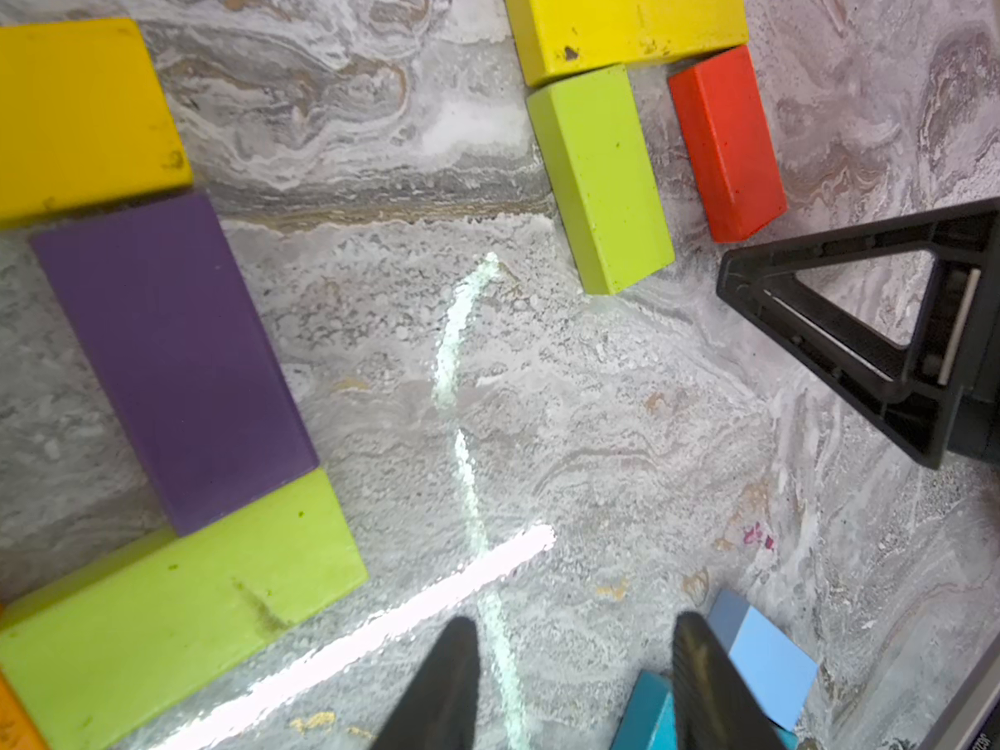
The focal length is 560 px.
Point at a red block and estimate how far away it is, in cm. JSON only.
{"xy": [724, 130], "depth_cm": 19.6}
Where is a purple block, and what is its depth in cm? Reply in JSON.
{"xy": [144, 275], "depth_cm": 10.8}
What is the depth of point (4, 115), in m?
0.096
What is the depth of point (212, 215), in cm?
11.4
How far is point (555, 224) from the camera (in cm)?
17.7
